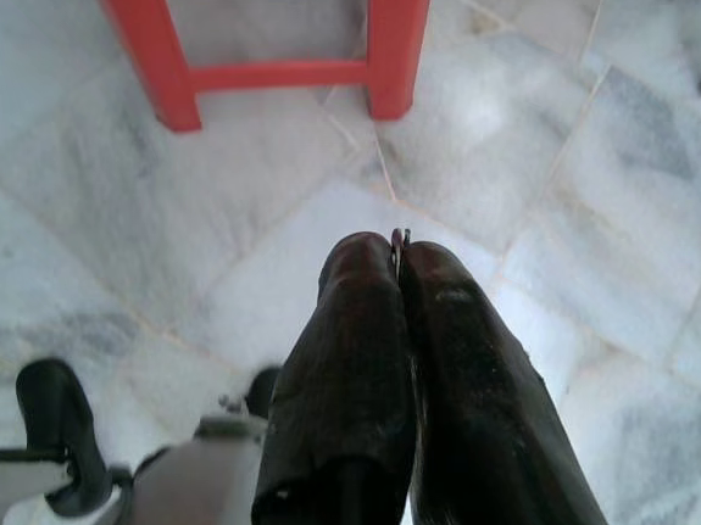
Please estimate how far the pale marble floor at x=584, y=211 lies from the surface at x=157, y=32.
[1] 1254 millimeters
[2] 266 millimeters
[3] 122 millimeters
[4] 577 millimeters
Answer:
4
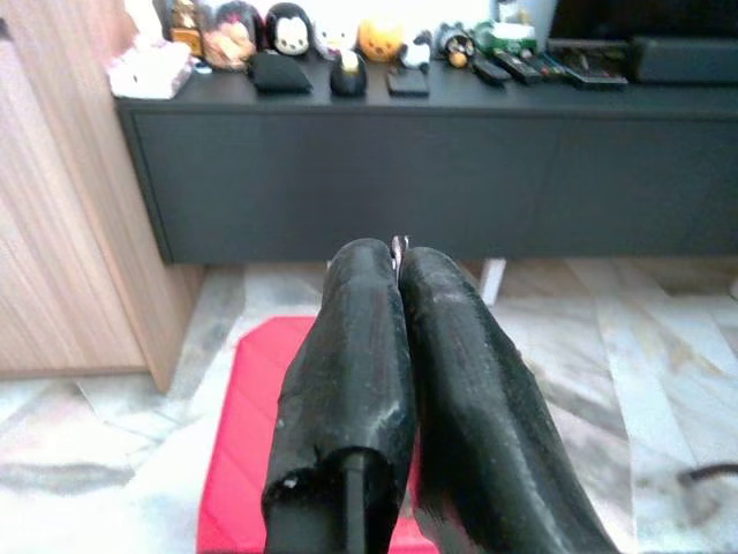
Please estimate how far the stool at x=248, y=427 lies from the surface at x=502, y=248.
[1] 2214 millimeters
[2] 1296 millimeters
[3] 758 millimeters
Answer:
3
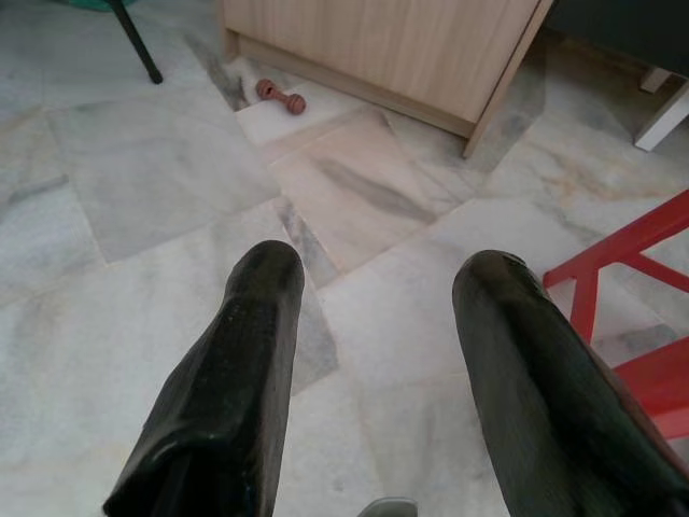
Please estimate how far the stool at x=659, y=379 lies from the surface at x=60, y=282.
[1] 1644 millimeters
[2] 787 millimeters
Answer:
2
